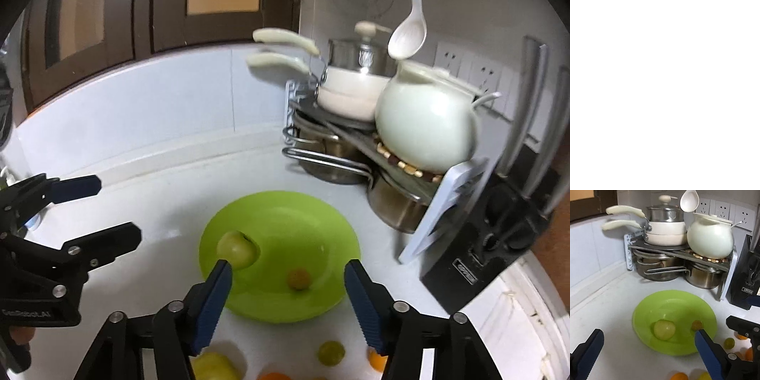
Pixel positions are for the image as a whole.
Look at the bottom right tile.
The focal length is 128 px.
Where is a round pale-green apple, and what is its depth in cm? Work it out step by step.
Position in the image: (664, 329)
Edge pixels: (653, 327), (674, 332)
Span in pixels = sqrt((674 - 653)^2 + (332 - 327)^2) = 22 px
True span ≈ 4.7 cm
Distance = focal length * true span / span in pixels = 128 * 4.7 / 22 = 27.3 cm
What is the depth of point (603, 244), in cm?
41.5
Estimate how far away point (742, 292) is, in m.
0.333
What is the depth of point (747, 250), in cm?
25.5
